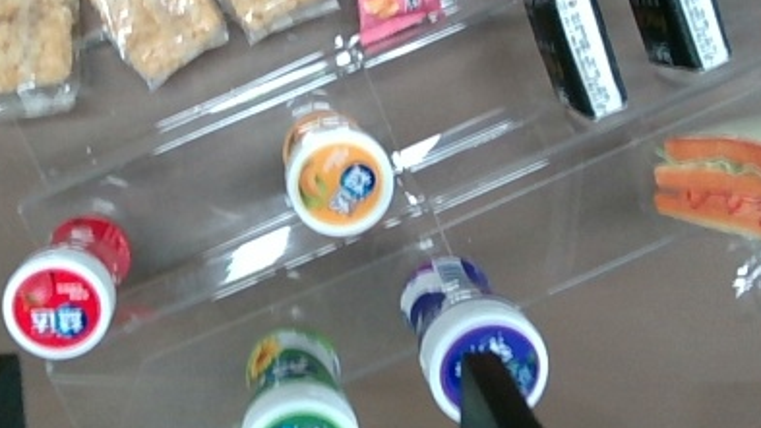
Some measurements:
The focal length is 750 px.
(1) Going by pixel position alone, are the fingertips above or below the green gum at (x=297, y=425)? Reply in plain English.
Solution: In the frame, the fingertips are above the green gum at (x=297, y=425).
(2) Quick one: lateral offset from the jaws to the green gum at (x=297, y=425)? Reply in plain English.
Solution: Close to 0.010 m right.
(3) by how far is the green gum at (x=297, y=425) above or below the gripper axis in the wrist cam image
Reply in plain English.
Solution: It's 0.111 m down.
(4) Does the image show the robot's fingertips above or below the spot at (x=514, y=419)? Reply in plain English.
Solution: In the image, the robot's fingertips are above the spot at (x=514, y=419).
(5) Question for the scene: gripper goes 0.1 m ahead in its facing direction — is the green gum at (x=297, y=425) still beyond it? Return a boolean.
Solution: true
